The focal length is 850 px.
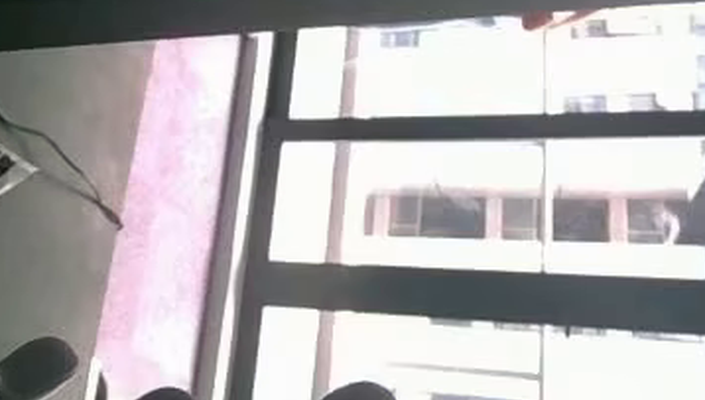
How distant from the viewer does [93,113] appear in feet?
2.016

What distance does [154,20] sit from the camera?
312 millimetres

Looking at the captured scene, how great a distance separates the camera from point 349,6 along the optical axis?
0.983ft

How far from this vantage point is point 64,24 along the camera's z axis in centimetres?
31.7

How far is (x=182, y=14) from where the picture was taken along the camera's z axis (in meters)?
0.308

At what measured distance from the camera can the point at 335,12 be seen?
30.3 centimetres
